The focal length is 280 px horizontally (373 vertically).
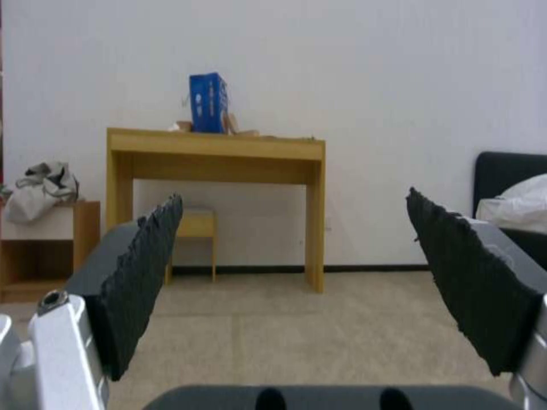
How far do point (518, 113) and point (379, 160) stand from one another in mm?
1391

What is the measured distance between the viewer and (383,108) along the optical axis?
95.08 inches

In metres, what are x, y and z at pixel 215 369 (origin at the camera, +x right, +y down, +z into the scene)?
(-0.230, 0.478, 1.076)

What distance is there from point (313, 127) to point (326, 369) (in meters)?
1.60

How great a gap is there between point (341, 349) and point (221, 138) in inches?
47.20

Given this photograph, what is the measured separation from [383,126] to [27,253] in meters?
2.73

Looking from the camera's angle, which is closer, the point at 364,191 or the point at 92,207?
the point at 92,207

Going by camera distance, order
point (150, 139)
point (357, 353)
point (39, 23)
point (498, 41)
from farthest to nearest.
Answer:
1. point (498, 41)
2. point (39, 23)
3. point (150, 139)
4. point (357, 353)

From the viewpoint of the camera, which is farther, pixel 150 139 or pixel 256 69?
pixel 256 69

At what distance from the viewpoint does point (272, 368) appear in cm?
108.6

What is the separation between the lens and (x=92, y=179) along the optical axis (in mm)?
2118

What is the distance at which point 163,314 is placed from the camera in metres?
1.52

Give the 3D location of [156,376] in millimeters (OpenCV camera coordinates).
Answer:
(-436, 476, 1024)

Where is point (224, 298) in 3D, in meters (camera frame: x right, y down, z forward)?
(-0.315, 0.441, 1.752)

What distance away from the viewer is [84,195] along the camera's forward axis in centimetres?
211.0

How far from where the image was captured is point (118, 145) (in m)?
1.73

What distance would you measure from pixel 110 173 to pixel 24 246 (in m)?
0.66

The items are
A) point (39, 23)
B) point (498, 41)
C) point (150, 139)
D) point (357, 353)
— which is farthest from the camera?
point (498, 41)

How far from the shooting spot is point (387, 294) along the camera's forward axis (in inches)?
75.08

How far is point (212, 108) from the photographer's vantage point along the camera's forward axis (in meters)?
1.83

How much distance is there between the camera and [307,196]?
2.20 metres

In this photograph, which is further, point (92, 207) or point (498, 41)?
point (498, 41)

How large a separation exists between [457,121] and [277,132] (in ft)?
5.43
